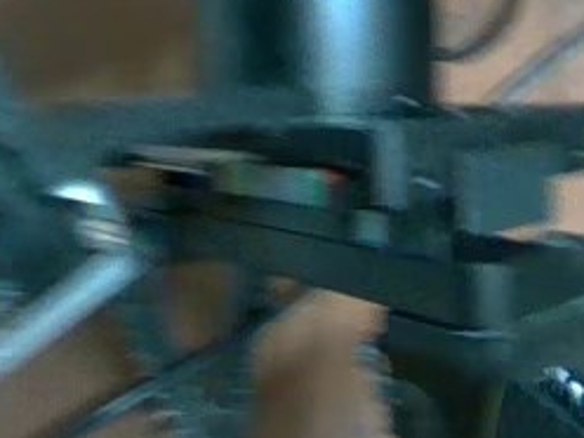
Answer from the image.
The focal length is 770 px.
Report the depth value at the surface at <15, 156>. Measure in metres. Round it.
0.11 metres.
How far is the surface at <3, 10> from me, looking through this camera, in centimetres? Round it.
34 centimetres.
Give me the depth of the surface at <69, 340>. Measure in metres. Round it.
0.26 metres.
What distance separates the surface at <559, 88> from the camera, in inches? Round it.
12 inches.
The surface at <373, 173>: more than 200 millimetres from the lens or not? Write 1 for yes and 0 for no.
0
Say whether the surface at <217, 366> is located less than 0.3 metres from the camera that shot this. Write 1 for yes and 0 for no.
1
